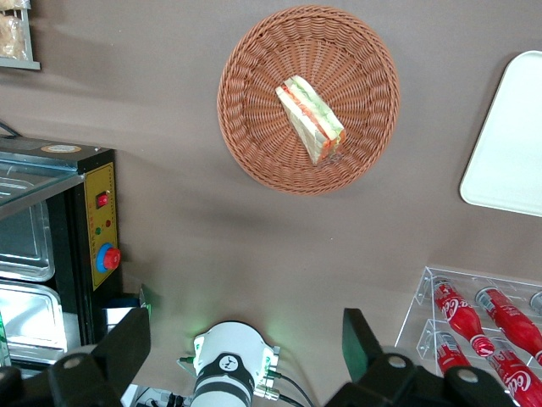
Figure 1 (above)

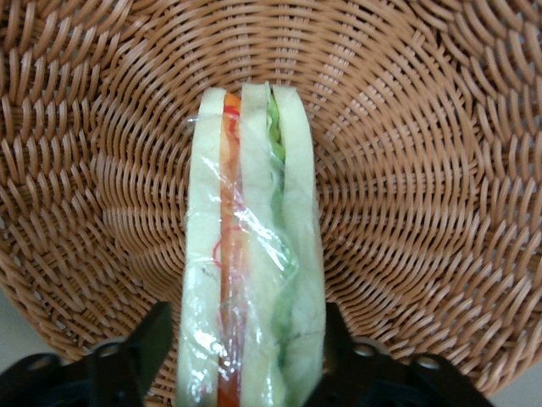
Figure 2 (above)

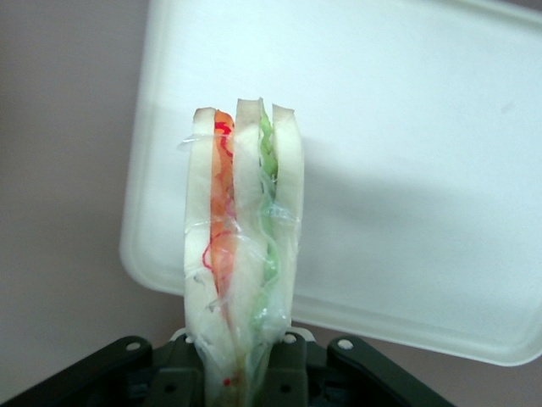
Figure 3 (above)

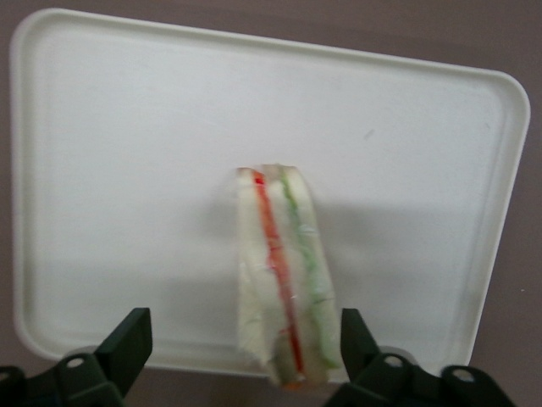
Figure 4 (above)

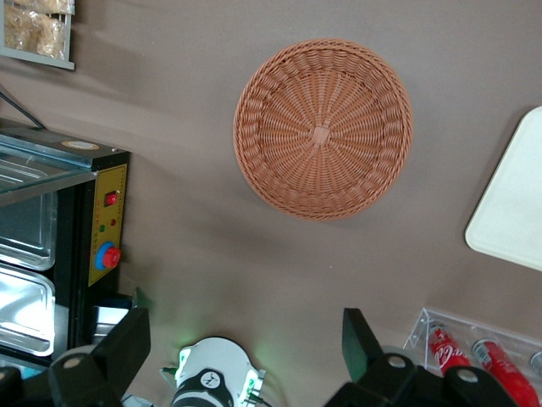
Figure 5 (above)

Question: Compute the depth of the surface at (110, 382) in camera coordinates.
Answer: ~0.113 meters.

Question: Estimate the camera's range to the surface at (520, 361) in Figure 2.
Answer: ~0.155 meters.

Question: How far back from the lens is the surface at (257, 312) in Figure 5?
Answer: ~0.716 meters.

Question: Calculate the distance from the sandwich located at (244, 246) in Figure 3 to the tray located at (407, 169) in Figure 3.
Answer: ~0.180 meters.

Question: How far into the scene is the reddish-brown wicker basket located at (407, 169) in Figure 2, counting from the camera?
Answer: ~0.174 meters.

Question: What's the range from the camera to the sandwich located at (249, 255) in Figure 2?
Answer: ~0.113 meters.

